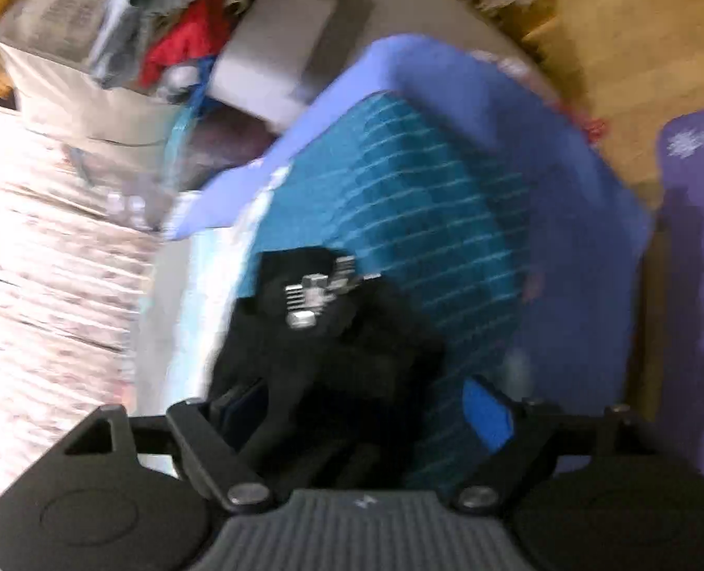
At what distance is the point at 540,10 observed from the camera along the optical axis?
75.9cm

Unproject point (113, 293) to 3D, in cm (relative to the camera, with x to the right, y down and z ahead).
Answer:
(-96.5, 2.8, 136.7)

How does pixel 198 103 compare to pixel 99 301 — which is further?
pixel 99 301

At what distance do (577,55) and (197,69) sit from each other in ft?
2.629

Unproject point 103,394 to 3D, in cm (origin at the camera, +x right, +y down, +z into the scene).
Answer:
(-102.9, 44.3, 132.5)

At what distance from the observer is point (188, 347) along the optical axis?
2.226 ft

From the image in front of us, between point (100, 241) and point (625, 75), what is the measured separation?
1762 millimetres

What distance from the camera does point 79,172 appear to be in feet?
3.609

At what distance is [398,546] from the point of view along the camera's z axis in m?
0.045

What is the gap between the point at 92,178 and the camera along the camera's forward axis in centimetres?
115.0

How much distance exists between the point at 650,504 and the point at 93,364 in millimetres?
1703

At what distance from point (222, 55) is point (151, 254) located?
1274 millimetres

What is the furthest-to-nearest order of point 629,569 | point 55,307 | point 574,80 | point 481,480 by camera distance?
point 55,307 > point 574,80 > point 481,480 > point 629,569

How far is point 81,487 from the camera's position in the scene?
1.92 inches

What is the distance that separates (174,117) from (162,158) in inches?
6.08

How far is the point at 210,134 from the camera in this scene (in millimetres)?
591

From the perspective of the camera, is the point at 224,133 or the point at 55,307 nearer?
the point at 224,133

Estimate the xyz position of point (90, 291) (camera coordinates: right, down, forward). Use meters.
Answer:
(-1.053, 0.019, 1.312)

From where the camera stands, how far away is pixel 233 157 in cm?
63.6

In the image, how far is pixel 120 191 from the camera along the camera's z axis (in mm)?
1286

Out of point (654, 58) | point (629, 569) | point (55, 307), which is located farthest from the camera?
point (55, 307)

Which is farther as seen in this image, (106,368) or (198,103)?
(106,368)

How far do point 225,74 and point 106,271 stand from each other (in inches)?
50.48
